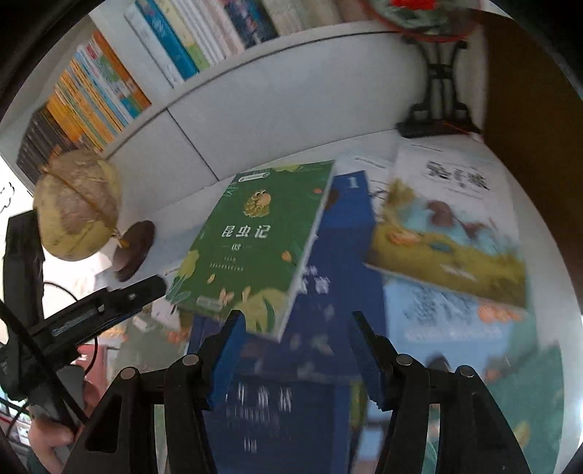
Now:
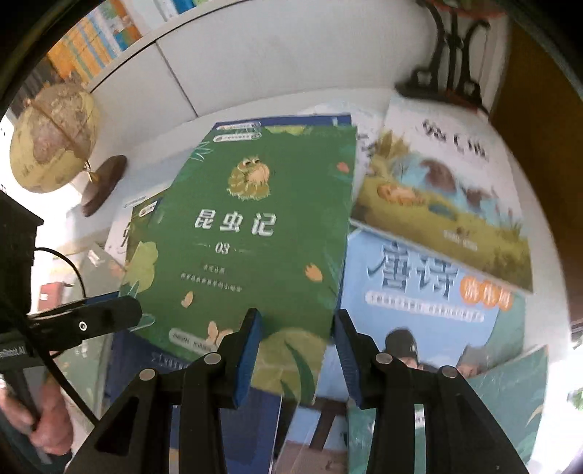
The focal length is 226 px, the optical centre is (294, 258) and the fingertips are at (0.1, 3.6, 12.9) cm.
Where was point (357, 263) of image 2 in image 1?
[390, 304]
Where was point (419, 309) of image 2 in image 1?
[445, 336]
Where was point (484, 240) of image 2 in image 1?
[480, 268]
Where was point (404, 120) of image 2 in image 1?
[410, 166]
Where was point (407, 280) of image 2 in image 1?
[425, 313]
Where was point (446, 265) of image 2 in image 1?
[450, 295]
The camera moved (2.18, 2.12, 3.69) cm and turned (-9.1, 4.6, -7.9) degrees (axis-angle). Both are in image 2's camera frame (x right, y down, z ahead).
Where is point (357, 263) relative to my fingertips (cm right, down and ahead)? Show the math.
In image 1: (390, 304)
Lens distortion: too large to triangulate
Depth: about 14.5 cm
Right of the camera: about 4.2 cm
Down from the camera: about 0.3 cm
From the fingertips = (right, down, depth) - fingertips = (4.2, 0.3, 14.5) - (0.1, 3.6, 12.9) = (4.1, -3.3, 1.6) cm
Between the fingers? no
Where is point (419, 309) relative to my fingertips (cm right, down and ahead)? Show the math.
In image 1: (445, 336)
Lens distortion: too large to triangulate
Depth: about 12.6 cm
Right of the camera: about 8.1 cm
Down from the camera: about 3.3 cm
From the fingertips = (right, down, depth) - fingertips = (8.1, 3.3, 12.6) - (0.1, 3.6, 12.9) = (8.0, -0.3, -0.3) cm
Between the fingers? no
